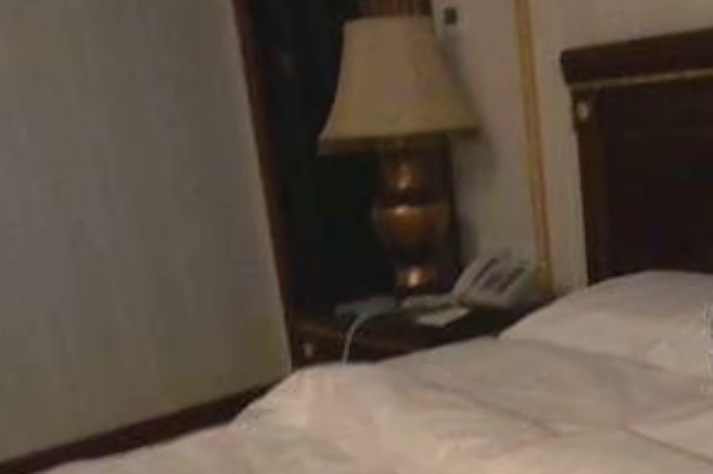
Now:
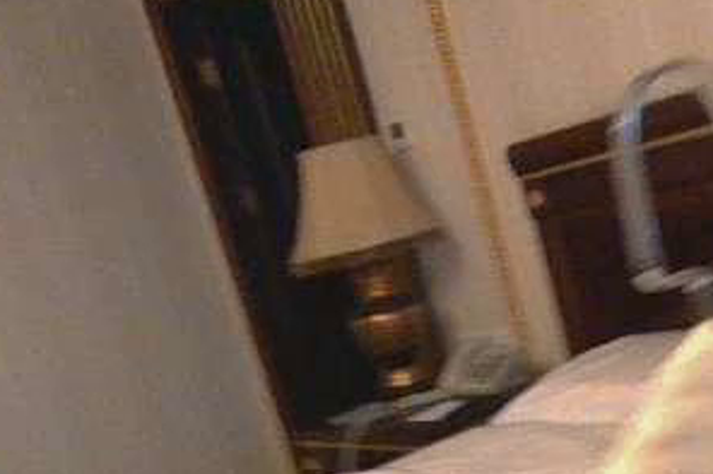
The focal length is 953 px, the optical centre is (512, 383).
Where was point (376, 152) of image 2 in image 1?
[425, 35]
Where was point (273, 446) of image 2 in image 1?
[274, 324]
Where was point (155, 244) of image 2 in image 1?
[182, 96]
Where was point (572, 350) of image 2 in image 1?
[592, 275]
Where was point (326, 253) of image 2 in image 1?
[357, 133]
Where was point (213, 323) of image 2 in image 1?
[229, 189]
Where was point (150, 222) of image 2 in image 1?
[180, 73]
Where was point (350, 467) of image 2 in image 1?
[348, 358]
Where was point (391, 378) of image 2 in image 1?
[404, 275]
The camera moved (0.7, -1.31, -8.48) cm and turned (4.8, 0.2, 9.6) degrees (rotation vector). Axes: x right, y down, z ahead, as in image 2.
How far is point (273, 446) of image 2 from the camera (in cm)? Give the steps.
Match in image 1: (274, 324)
Lens distortion: small
Corrected for the turn = (274, 324) rotated by (-4.8, -0.2, -9.6) degrees = (271, 444)
Parallax in x = 271 - 273 = -2 px, too small to triangulate
Estimated depth ≈ 396.8 cm
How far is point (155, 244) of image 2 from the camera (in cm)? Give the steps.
Match in image 1: (182, 96)
Lens distortion: small
Corrected for the turn = (182, 96) rotated by (-4.8, -0.2, -9.6) degrees = (149, 238)
Parallax in x = 149 - 155 = -6 px, too small to triangulate
Estimated depth ≈ 364.1 cm
